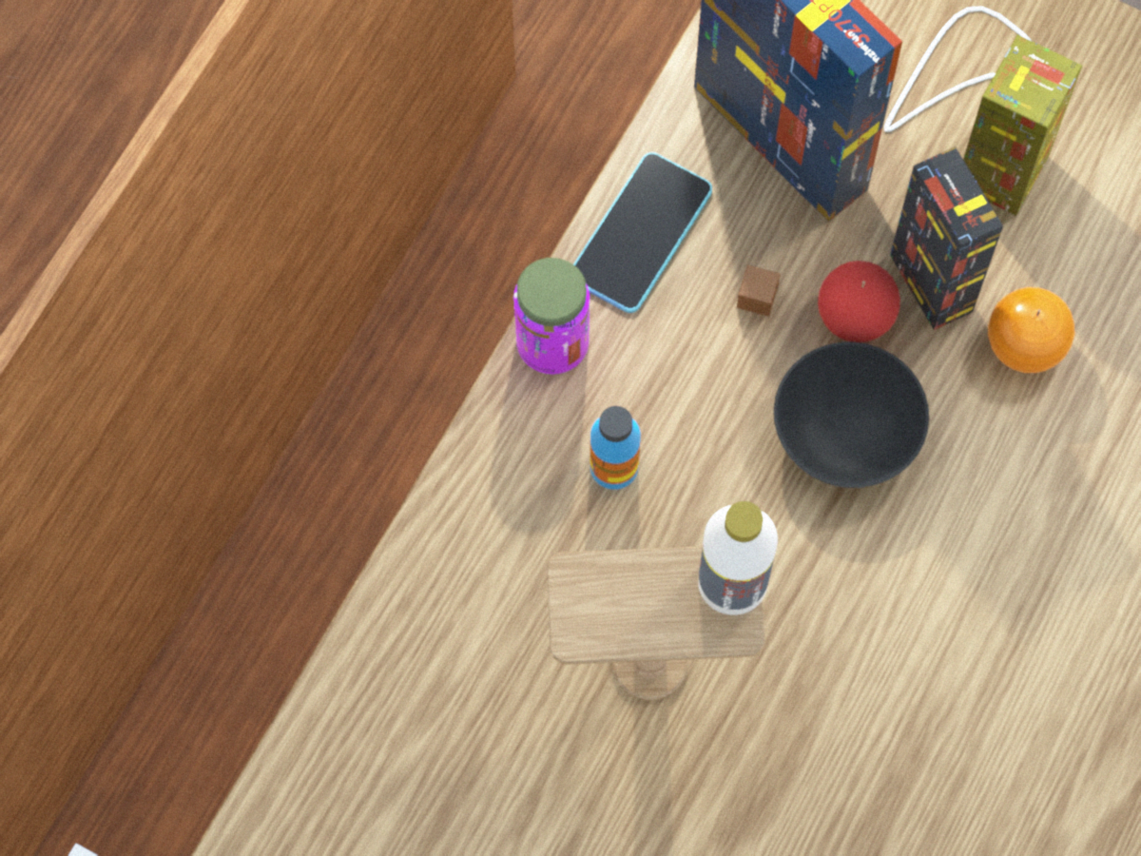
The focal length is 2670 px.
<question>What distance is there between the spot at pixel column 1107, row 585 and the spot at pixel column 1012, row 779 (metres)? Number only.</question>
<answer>0.21</answer>
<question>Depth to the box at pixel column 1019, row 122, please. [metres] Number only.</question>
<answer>2.41</answer>
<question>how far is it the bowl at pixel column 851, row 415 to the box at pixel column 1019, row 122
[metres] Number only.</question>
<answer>0.31</answer>
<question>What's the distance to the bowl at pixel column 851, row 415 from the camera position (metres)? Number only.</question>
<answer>2.50</answer>
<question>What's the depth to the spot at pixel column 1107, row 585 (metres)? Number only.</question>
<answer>2.44</answer>
